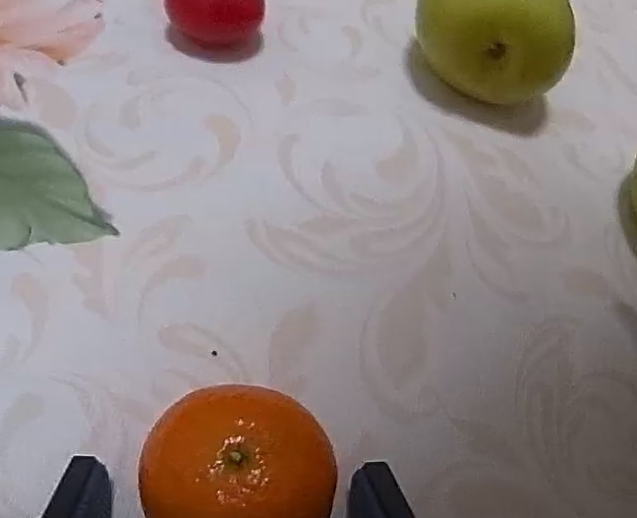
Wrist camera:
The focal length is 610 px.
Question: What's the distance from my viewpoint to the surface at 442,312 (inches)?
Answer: 6.0

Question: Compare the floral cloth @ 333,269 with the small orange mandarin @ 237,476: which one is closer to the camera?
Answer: small orange mandarin

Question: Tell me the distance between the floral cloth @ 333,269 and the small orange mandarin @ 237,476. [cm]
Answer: 7.0

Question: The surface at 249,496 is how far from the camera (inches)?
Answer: 3.6

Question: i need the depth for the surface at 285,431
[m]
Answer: 0.101

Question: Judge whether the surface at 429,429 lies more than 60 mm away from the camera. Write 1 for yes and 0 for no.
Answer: 1

